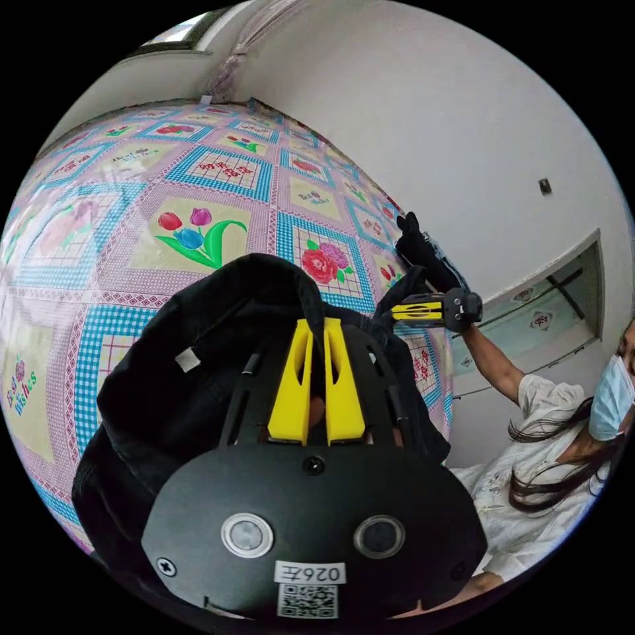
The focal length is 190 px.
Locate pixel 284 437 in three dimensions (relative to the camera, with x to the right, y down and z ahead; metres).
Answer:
(-0.013, 0.042, 0.061)

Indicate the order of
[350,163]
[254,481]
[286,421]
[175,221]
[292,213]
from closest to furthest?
[254,481]
[286,421]
[175,221]
[292,213]
[350,163]

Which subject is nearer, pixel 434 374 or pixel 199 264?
pixel 199 264

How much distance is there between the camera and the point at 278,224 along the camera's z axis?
1.163ft

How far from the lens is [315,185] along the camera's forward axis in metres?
0.536

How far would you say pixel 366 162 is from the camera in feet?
2.933

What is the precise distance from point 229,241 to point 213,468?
1.041ft

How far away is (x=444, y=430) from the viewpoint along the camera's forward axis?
45.8 centimetres

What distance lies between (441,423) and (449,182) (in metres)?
1.236

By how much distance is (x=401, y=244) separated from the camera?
0.584m

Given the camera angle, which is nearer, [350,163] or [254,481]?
[254,481]

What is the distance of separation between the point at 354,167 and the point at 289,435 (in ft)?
4.544

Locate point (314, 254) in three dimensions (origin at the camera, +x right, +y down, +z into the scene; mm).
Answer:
(-15, -146, 381)

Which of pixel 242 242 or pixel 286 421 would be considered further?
pixel 242 242

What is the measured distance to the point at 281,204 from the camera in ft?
1.285

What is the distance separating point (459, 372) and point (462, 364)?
0.637 ft

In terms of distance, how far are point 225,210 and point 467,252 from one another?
4.438 feet

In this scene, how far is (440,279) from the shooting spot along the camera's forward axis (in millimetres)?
632

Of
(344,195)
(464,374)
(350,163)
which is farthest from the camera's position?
(464,374)

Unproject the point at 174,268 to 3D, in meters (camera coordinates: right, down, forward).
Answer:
(-0.201, -0.077, 0.204)

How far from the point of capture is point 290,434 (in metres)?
0.061

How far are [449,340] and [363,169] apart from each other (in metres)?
1.123

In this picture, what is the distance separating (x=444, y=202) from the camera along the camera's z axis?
84.6cm
